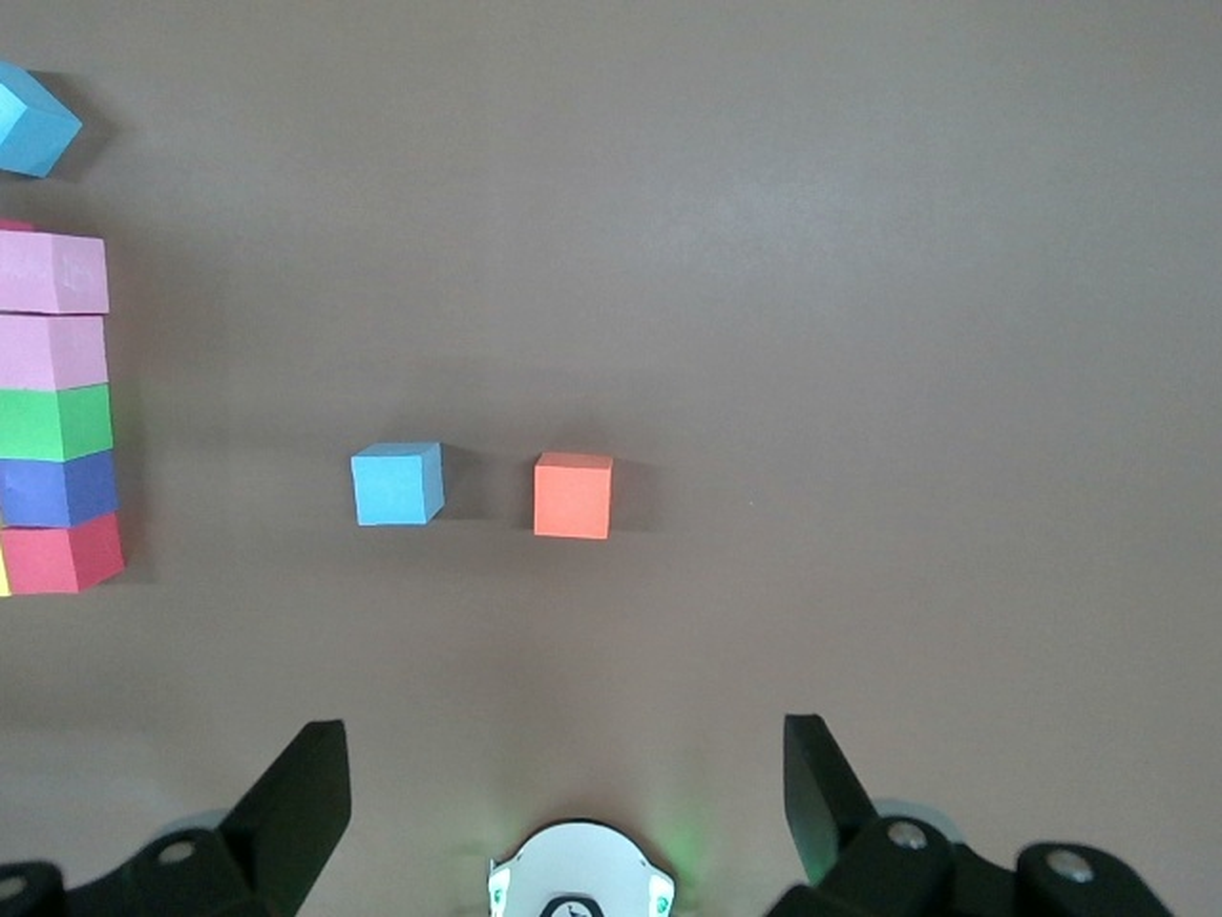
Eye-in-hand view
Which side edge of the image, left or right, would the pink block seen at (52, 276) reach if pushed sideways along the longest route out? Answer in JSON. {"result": "right"}
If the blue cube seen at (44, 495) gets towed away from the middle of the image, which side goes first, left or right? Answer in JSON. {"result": "left"}
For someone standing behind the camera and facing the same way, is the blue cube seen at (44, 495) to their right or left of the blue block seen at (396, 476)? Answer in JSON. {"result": "left"}
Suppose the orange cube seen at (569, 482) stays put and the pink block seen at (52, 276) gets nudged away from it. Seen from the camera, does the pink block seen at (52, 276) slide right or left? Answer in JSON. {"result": "left"}
